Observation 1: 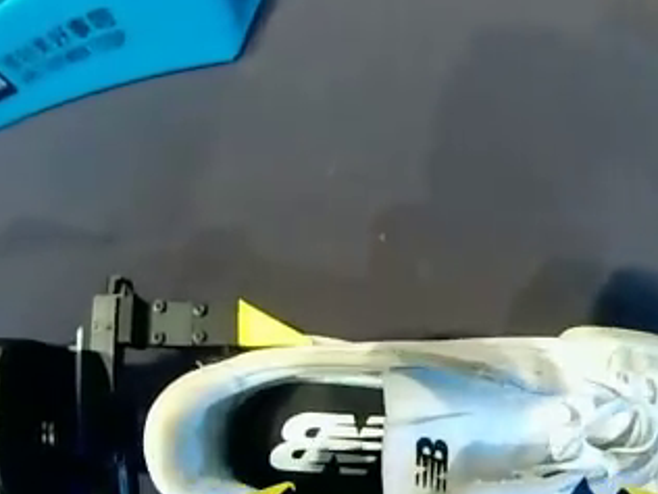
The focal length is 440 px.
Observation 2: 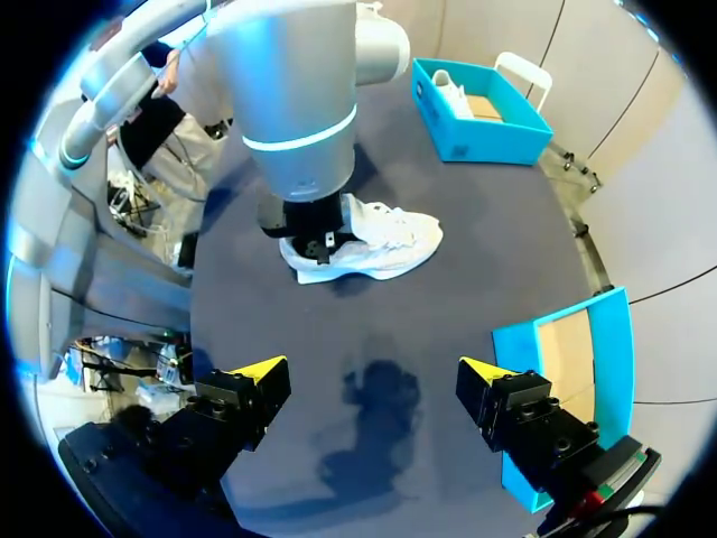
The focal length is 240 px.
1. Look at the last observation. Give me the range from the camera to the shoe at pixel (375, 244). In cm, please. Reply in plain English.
36.3 cm, roughly.
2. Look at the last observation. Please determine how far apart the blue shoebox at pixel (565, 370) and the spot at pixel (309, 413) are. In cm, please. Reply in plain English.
About 54.7 cm apart.
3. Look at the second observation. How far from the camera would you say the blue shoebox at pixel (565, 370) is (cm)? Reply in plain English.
36.7 cm or so.
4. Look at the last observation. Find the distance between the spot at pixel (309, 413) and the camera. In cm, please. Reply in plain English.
Around 37.0 cm.
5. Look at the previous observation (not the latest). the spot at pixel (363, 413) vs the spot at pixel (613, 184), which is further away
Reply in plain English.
Looks like the spot at pixel (613, 184).
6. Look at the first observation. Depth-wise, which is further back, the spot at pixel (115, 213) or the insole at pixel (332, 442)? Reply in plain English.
The spot at pixel (115, 213) is further away.
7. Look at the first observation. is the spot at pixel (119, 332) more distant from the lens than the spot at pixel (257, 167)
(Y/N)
N
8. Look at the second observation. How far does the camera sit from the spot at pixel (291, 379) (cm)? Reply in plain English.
I'd estimate 38.9 cm.
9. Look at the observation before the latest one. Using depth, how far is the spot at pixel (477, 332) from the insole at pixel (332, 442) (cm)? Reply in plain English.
About 10.0 cm apart.
